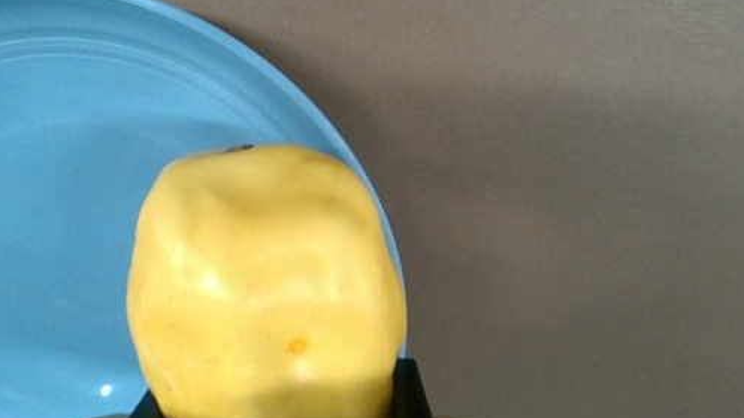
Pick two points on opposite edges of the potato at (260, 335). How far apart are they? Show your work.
Actual size ~ 6.1 cm
Edges: (144, 371), (404, 292)
Size in the image = sqrt((404 - 144)**2 + (371 - 292)**2) = 272 px
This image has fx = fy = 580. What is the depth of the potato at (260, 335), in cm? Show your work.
Depth = focal length * actual size / size in the image = 580 * 6.1 / 272 = 13.0 cm
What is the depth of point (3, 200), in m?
0.176
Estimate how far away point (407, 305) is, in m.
0.192
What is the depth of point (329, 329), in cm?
12.4
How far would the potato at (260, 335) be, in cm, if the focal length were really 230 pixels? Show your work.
Depth = focal length * actual size / size in the image = 230 * 6.1 / 272 = 5.2 cm
